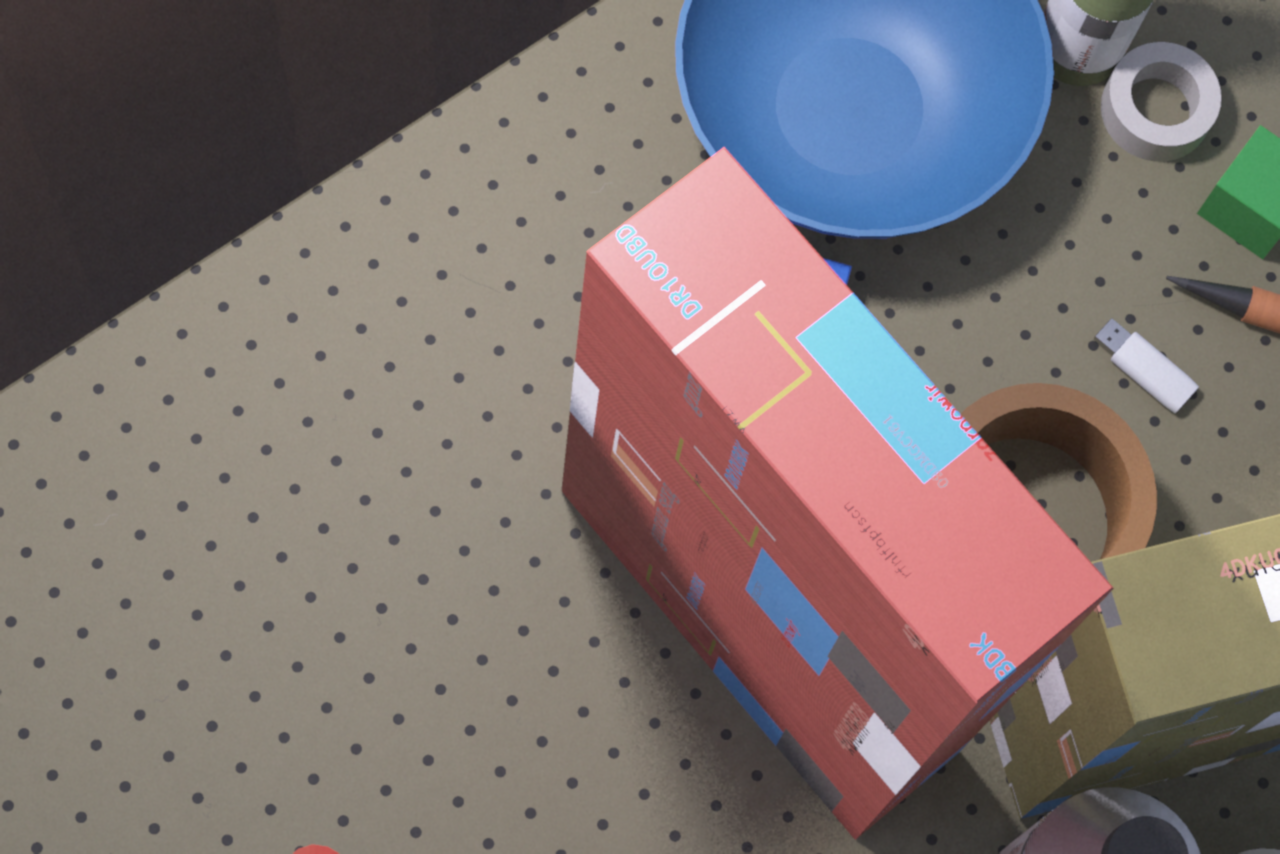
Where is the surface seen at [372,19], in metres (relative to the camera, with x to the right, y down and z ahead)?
(-0.156, -0.237, 1.614)

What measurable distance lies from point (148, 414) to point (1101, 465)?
0.420 metres

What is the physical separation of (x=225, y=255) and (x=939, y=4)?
0.347 metres

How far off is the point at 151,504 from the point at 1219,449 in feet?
1.560

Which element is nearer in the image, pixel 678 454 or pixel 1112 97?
pixel 678 454

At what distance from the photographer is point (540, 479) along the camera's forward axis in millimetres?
1223

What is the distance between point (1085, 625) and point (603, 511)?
0.800 feet

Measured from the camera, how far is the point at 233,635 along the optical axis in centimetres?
119.5

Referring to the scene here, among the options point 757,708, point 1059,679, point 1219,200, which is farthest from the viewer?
point 1219,200

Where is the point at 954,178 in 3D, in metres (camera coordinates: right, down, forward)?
(0.142, -0.113, 1.255)

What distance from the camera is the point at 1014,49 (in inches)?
49.47

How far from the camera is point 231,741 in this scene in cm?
118.2

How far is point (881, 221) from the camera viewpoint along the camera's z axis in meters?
1.242

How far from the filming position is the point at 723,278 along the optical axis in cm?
93.0

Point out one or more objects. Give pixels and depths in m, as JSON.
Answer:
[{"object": "bowl", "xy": [868, 103], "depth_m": 1.279}]

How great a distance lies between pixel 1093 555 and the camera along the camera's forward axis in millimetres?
1227

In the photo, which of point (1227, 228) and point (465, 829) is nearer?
point (465, 829)

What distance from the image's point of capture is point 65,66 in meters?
1.414
